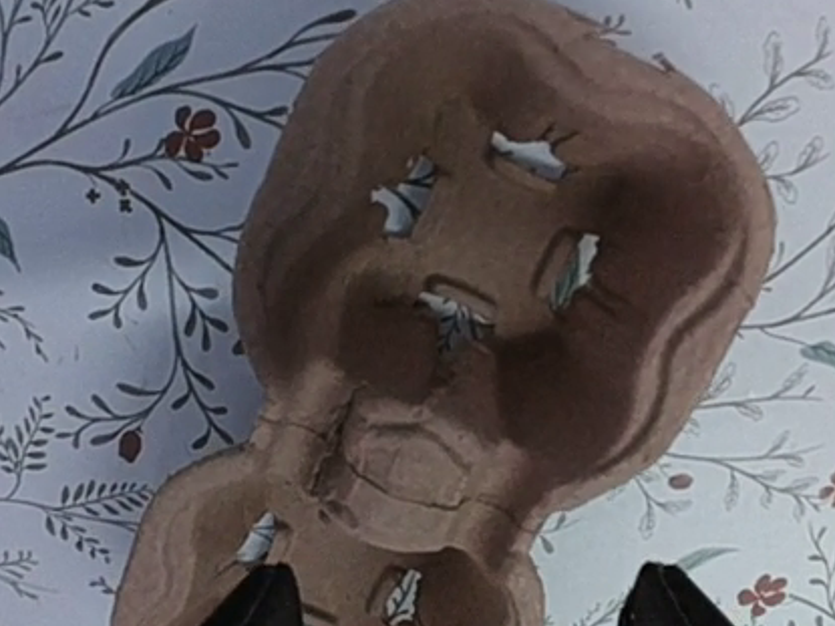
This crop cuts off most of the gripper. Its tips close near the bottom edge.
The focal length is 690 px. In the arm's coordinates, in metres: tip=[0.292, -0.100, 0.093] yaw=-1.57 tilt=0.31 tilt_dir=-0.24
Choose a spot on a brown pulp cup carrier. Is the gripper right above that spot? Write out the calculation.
Brown pulp cup carrier: at (405, 453)
Where the gripper would land: (449, 457)
Offset right in the picture ≈ -0.009 m
Offset up in the picture ≈ 0.002 m
Picture right, in the arm's axes = (cos(yaw), sin(yaw)) = (cos(-1.57), sin(-1.57)) = (0.001, -1.000)
Picture up, in the arm's axes = (-sin(yaw), cos(yaw)) = (1.000, 0.001)
Move = offset right × picture right + offset up × picture up = -0.009 × (0.001, -1.000) + 0.002 × (1.000, 0.001) = (0.002, 0.009) m
New position = tip + move = (0.292, -0.100) + (0.002, 0.009) = (0.294, -0.091) m
Length of the move = √(0.002² + 0.009²) = 0.009 m
Lined up (within 0.02 m)? 0.009 < 0.02, so yes
